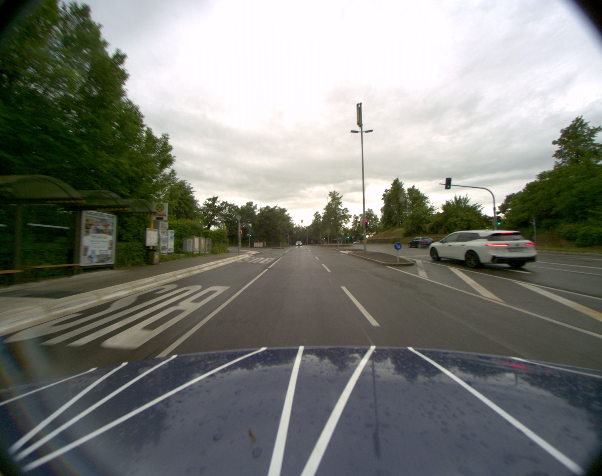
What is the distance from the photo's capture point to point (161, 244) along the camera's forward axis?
40.3ft

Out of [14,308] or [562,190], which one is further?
[562,190]

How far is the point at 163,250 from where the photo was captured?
492 inches

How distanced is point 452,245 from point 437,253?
47.5 inches

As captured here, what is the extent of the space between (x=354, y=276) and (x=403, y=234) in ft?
134

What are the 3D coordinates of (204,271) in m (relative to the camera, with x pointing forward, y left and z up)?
(10.66, 4.93, -1.54)

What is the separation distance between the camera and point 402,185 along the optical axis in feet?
194

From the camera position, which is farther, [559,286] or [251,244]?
[251,244]

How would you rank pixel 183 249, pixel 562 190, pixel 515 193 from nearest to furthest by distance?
pixel 183 249 → pixel 562 190 → pixel 515 193

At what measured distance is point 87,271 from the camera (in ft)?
25.2

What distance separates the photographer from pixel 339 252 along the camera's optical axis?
944 inches

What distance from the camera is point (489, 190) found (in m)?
19.8

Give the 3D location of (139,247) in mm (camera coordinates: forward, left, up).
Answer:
(10263, 7926, -334)

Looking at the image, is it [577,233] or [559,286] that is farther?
[577,233]

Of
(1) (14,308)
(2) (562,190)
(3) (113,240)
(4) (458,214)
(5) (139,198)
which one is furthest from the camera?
(4) (458,214)

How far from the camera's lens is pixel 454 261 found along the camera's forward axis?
34.5 feet

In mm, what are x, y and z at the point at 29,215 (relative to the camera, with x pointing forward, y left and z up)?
(6885, 8889, 819)

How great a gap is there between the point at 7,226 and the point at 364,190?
20357mm

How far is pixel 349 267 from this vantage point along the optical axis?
38.1 ft

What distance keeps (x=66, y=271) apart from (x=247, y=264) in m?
8.06

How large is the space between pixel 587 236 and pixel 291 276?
21.9m

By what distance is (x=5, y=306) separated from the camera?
451cm

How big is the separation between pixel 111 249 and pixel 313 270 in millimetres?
8856
